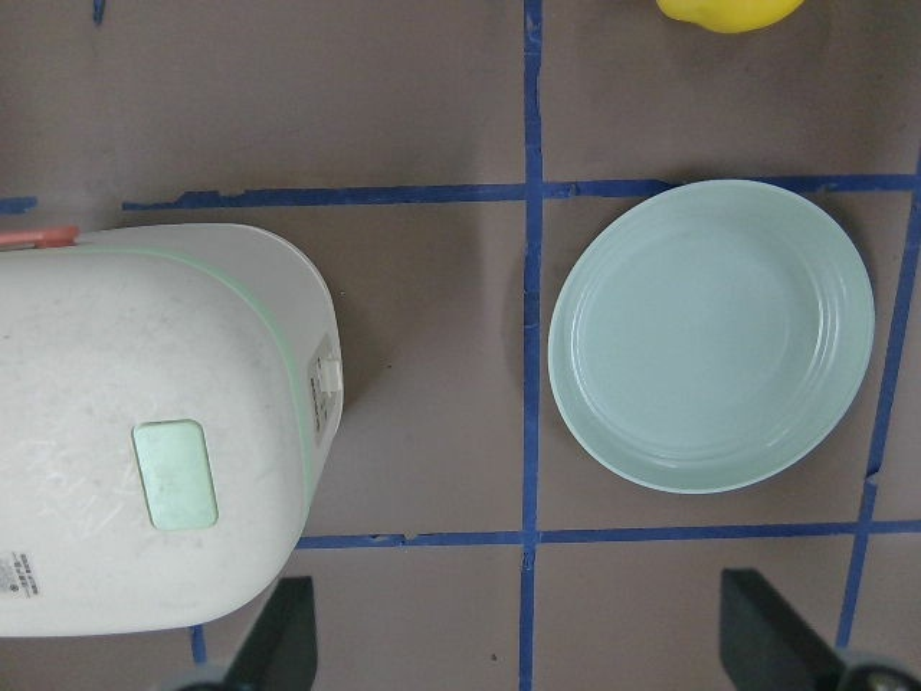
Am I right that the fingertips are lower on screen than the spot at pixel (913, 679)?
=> No
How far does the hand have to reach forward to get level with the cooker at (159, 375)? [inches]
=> 3.4 in
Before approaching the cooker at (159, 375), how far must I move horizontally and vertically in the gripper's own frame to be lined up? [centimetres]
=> Left: 12.3 cm, up: 4.0 cm
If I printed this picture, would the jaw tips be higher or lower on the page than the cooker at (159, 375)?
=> Lower
